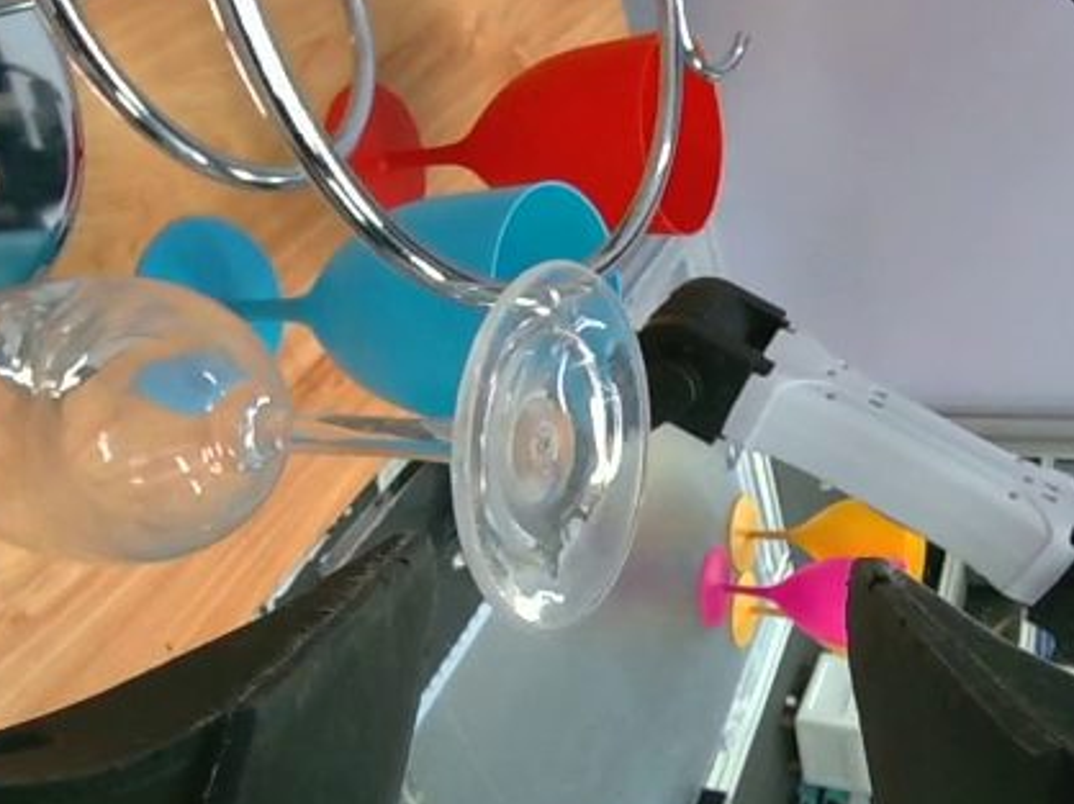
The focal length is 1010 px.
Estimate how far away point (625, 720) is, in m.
0.757
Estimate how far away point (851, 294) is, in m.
0.873
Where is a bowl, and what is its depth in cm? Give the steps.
Position in the image: (70, 414)
Edge pixels: (75, 278), (75, 558)
Size in the image = 558 - 278 = 280 px
Real size ≈ 6.2 cm
Distance from the camera = focal length × real size / size in the image = 1010 × 6.2 / 280 = 22.4 cm
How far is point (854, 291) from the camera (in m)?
0.870
